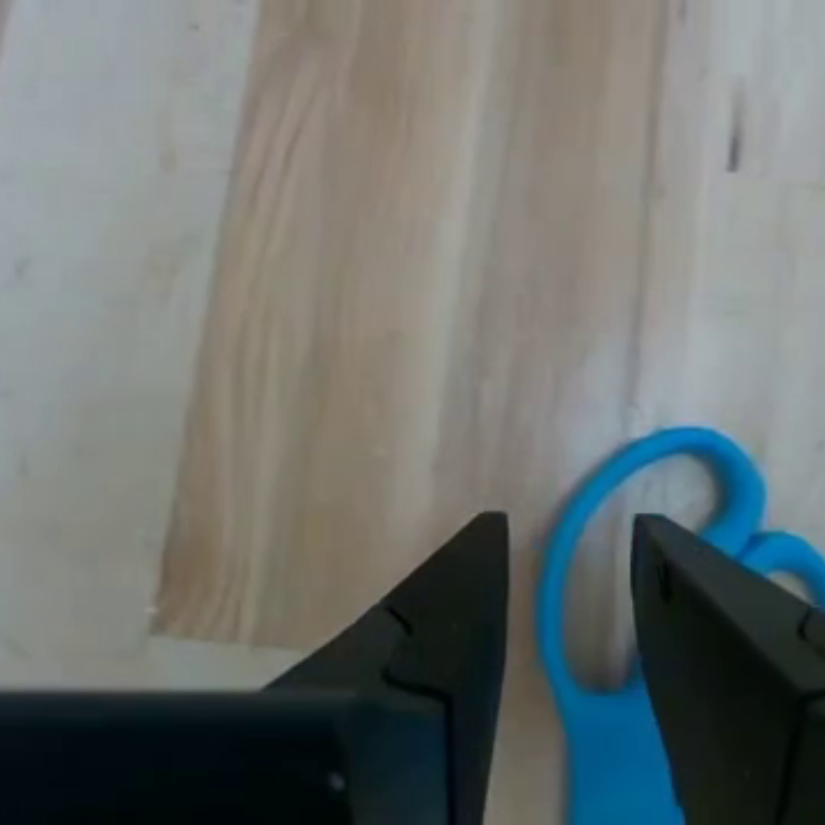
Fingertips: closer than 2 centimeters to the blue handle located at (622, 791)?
Nope
